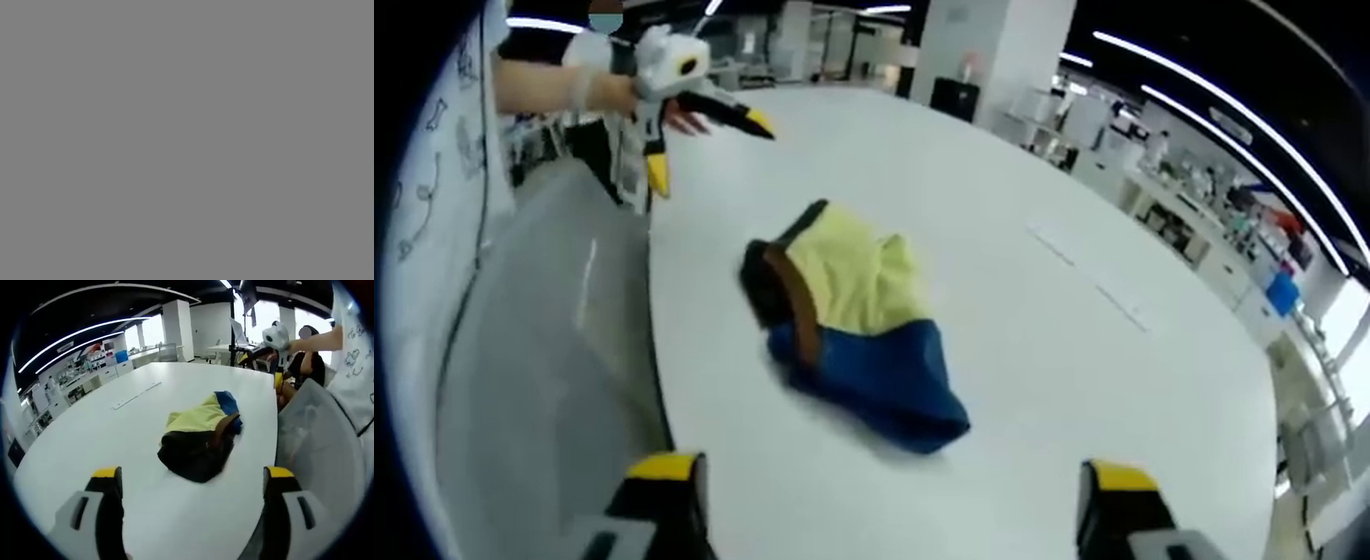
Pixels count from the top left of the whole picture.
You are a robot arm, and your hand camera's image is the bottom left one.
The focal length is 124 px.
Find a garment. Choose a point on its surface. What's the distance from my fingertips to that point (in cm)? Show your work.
Where the fingertips would meet: pixel (189, 464), depth ≈ 12.4 cm
Garment: pixel (202, 438), depth ≈ 23.3 cm
Forward = object depth - fingertip depth = 23.3 - 12.4 = 10.9 cm
Right of the fingertips ≈ 2.3 cm
Down from the fingertips ≈ -1.1 cm
Total distance = √(forward² + right² + down²) = √(10.9² + 2.3² + (-1.1)²) = 11.2 cm
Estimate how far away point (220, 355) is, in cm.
241.2
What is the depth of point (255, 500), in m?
0.16
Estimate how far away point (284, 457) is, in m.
0.22
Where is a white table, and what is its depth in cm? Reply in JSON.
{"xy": [99, 438], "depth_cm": 32.5}
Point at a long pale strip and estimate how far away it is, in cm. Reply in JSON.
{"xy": [135, 396], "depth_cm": 53.7}
